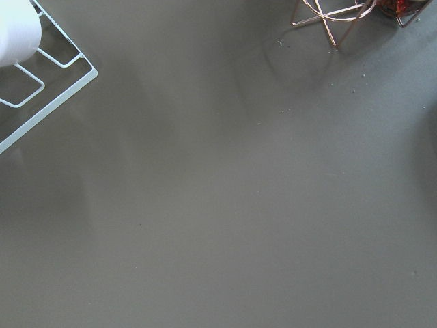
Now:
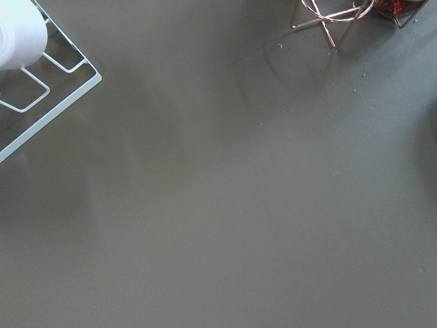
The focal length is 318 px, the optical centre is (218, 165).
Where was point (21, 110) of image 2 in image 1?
[16, 105]
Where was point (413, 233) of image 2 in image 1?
[406, 236]
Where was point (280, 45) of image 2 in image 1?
[279, 42]
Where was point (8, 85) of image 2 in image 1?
[2, 79]
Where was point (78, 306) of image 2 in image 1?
[73, 302]
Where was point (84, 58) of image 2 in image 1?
[79, 52]
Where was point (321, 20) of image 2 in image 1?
[322, 18]
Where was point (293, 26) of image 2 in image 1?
[294, 24]
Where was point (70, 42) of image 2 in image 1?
[65, 36]
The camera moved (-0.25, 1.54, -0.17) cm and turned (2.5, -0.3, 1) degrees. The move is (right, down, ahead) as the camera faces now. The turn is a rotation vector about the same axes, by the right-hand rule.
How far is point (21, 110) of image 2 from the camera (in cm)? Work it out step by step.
Same point in image 1: (16, 105)
Lens distortion: small
With the camera's turn undone = (16, 105) rotated by (-2.5, 0.3, -1) degrees = (19, 123)
Shift in y = 123 − 110 = 13 px
Pixels from centre = 123 − 165 = -42 px
Depth = (focal length × move down − pixels from centre × move ahead) ÷ shift = (318 × 1.54 − (-42) × (-0.17)) ÷ 13 = (489.72 − 7.14) ÷ 13 = 482.58 ÷ 13 = 37.1 cm
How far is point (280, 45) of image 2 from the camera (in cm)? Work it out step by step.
Same point in image 1: (279, 42)
Lens distortion: small
With the camera's turn undone = (279, 42) rotated by (-2.5, 0.3, -1) degrees = (278, 57)
Shift in y = 57 − 45 = 12 px
Pixels from centre = 57 − 165 = -108 px
Depth = (focal length × move down − pixels from centre × move ahead) ÷ shift = (318 × 1.54 − (-108) × (-0.17)) ÷ 12 = (489.72 − 18.36) ÷ 12 = 471.36 ÷ 12 = 39.3 cm
